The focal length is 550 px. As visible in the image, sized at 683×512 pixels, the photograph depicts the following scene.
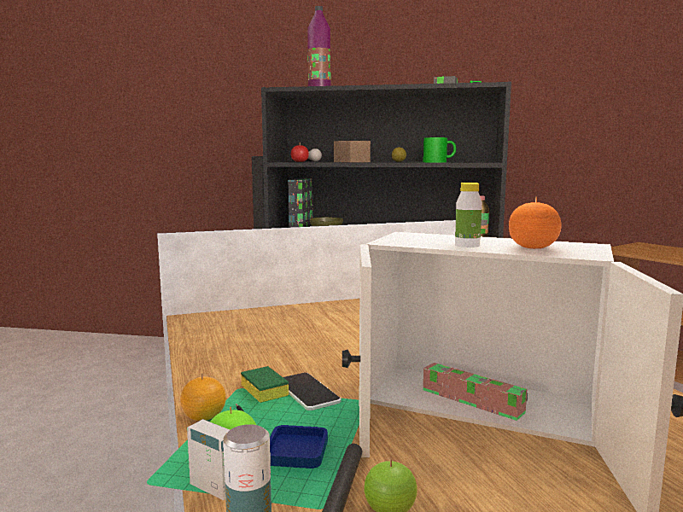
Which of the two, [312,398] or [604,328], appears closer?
[604,328]

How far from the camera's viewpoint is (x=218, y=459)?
72.7cm

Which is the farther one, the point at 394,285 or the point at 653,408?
the point at 394,285

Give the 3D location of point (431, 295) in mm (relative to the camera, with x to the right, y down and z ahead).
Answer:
(180, 79, 1107)

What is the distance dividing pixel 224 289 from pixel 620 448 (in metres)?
1.126

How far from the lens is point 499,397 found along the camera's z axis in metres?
0.950

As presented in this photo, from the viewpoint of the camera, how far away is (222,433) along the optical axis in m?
0.739

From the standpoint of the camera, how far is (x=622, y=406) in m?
0.759

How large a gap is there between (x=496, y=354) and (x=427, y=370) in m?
0.145

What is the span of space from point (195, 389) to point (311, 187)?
1.458 meters

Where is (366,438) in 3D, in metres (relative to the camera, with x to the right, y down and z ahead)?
(0.038, 0.273, 0.828)

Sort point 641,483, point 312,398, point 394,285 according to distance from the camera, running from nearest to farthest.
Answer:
point 641,483 < point 312,398 < point 394,285

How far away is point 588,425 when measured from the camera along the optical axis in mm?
920

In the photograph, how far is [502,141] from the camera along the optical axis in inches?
77.63

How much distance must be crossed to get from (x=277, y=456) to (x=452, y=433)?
0.966 ft

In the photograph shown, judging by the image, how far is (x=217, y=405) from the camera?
93.5 cm

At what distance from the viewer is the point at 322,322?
4.924 ft
